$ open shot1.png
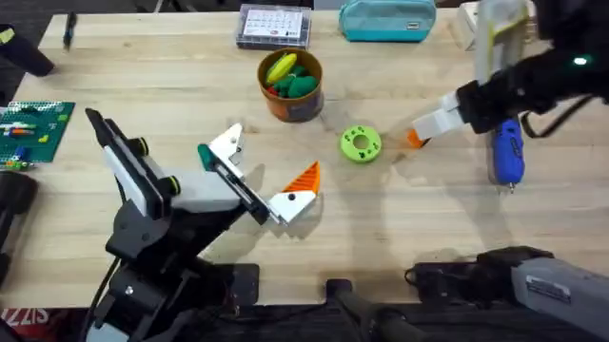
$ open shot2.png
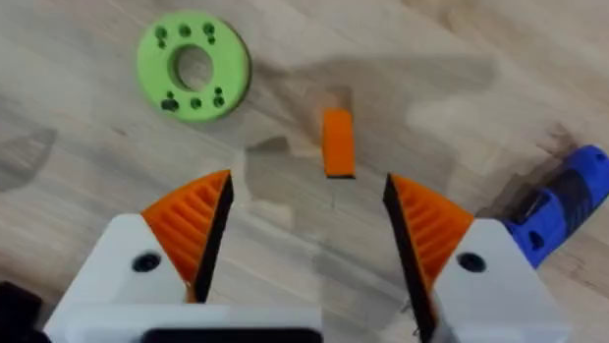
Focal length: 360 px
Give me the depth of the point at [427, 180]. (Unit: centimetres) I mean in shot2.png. The point at [427, 180] sits about 33 centimeters away.
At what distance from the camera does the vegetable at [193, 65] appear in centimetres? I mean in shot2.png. Depth: 30 centimeters.
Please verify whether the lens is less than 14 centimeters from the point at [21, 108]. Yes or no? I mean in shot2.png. No
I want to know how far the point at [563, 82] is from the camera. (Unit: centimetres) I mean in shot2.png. It's about 31 centimeters away.
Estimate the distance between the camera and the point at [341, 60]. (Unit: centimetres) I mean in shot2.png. I'd estimate 31 centimeters.
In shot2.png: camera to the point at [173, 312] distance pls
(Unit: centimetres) The depth is 10 centimeters.
